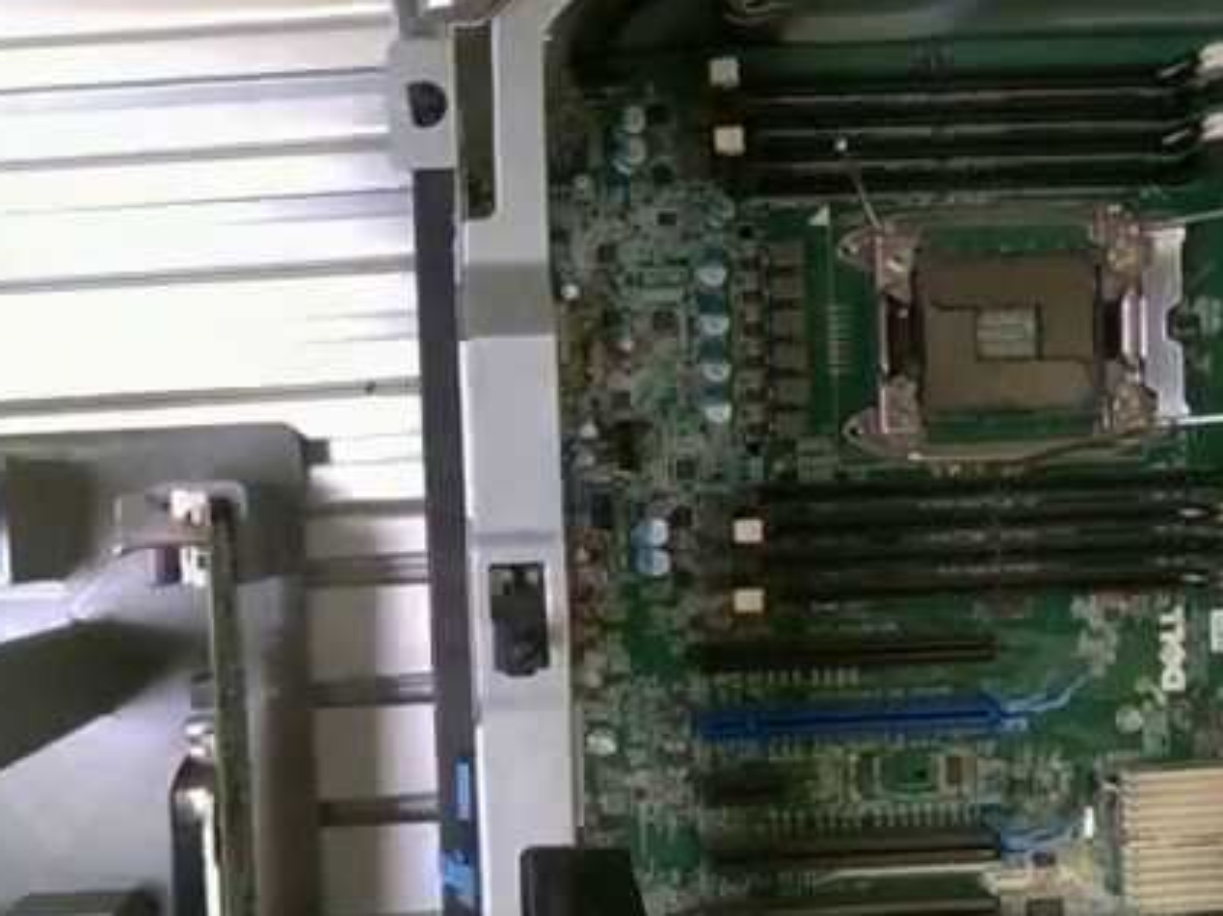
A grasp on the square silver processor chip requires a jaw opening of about 0.056 meters.
